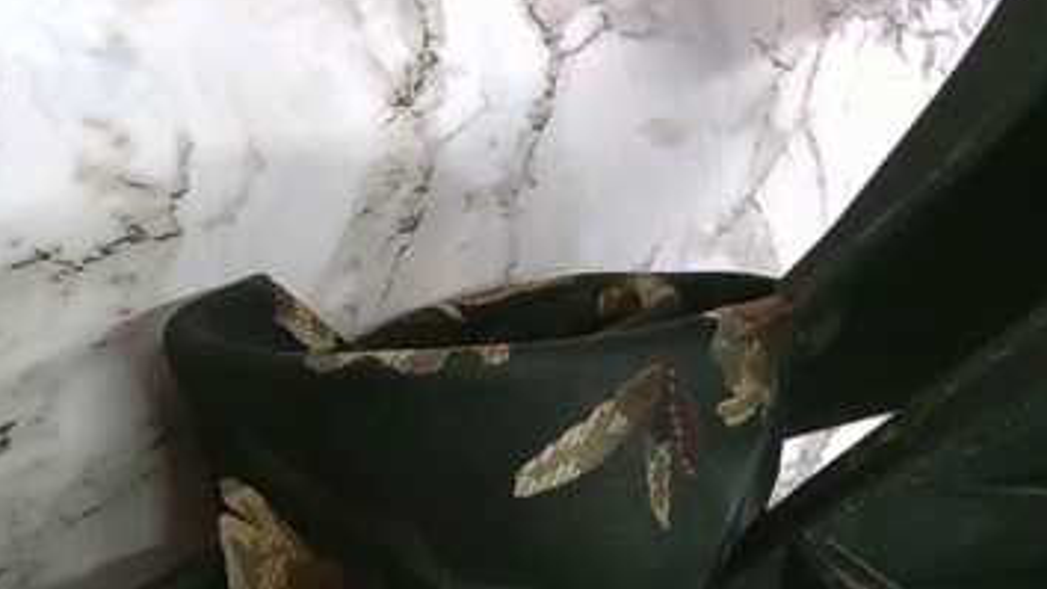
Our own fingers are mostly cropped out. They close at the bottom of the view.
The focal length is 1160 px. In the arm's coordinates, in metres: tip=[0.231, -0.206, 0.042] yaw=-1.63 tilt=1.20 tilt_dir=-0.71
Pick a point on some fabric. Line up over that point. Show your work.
Fabric: pixel (486, 498)
Where the gripper would land: (514, 562)
Gap right in the picture ≈ -0.032 m
Gap up in the picture ≈ 0.012 m
Picture right, in the arm's axes = (cos(yaw), sin(yaw)) = (cos(-1.63), sin(-1.63)) = (-0.059, -0.998)
Picture up, in the arm's axes = (-sin(yaw), cos(yaw)) = (0.998, -0.059)
Move = gap right · picture right + gap up · picture up = -0.032 · (-0.059, -0.998) + 0.012 · (0.998, -0.059) = (0.014, 0.031) m
New position = tip + move = (0.231, -0.206) + (0.014, 0.031) = (0.245, -0.175) m
Distance to move = √(0.014² + 0.031²) = 0.034 m
Already lined up (within 0.02 m)? 0.034 ≥ 0.02, so no
